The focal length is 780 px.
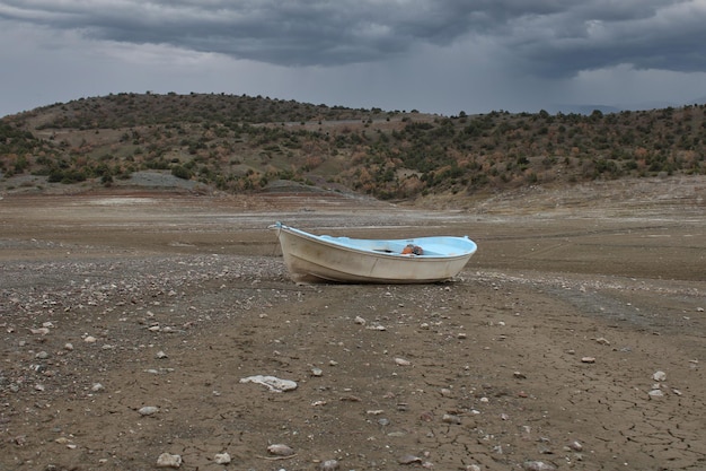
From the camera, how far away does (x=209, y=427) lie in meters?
6.18

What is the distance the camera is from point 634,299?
1331 cm

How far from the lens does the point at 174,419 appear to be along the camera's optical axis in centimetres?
630

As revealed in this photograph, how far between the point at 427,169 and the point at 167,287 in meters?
43.6

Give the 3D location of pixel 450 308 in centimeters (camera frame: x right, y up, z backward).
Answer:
(149, -112, -1181)

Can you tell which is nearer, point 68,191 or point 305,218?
point 305,218

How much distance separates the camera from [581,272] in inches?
701

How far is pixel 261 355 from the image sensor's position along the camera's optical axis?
331 inches

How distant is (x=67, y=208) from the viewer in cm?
3216

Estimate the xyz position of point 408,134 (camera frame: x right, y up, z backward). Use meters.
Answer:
(5.25, 9.44, -72.94)

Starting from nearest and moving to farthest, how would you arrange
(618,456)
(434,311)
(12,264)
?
(618,456), (434,311), (12,264)

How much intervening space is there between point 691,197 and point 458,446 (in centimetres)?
2899

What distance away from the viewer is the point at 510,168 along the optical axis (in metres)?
41.3

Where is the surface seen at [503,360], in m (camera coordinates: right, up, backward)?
(1.67, -1.39, -8.61)

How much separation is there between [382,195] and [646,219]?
2230 centimetres

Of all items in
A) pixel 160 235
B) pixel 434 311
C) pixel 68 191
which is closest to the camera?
pixel 434 311

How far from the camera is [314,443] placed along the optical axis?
5.96 m

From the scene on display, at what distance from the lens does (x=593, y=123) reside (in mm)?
61812

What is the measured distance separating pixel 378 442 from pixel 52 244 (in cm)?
1659

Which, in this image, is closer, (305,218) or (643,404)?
(643,404)

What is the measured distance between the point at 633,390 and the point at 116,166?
40848 mm

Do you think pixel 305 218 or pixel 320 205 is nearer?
pixel 305 218

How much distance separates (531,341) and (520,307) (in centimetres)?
240
